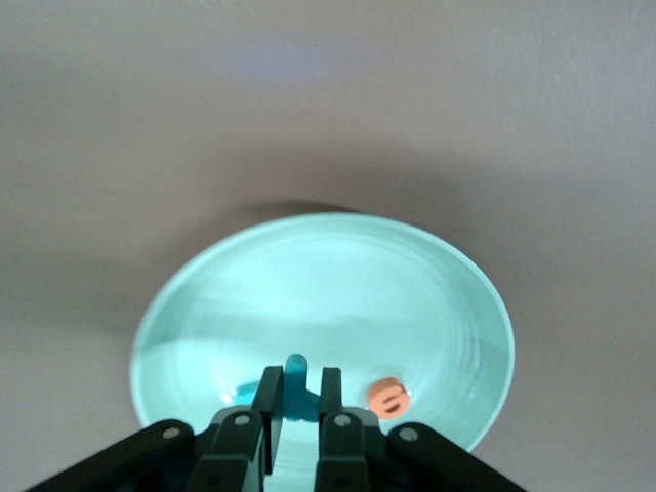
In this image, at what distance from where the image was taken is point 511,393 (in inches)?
10.09

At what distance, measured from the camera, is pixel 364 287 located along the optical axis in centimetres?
20.9

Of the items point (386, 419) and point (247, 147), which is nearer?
point (247, 147)

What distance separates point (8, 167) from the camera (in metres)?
0.177

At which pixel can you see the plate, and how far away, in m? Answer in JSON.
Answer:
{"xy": [329, 306], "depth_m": 0.212}

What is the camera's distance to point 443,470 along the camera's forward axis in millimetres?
95

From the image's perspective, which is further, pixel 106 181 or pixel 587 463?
pixel 587 463

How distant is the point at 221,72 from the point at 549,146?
159mm

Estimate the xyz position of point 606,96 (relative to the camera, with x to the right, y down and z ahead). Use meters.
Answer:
(0.132, -0.072, 0.188)

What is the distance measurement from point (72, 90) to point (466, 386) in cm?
24.9

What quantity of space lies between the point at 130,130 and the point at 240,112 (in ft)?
0.162

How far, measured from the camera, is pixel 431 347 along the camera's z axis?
228mm

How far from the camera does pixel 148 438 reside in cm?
10.8

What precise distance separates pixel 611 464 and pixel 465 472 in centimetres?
28.6

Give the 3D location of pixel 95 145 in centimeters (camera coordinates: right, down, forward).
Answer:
(-10.5, -4.6, 17.6)

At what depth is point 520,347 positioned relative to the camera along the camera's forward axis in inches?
9.53

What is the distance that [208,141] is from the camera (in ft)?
0.590

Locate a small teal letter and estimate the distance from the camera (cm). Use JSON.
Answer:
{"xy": [295, 385], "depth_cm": 15.5}

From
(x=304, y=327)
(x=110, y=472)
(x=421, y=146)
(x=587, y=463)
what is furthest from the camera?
(x=587, y=463)
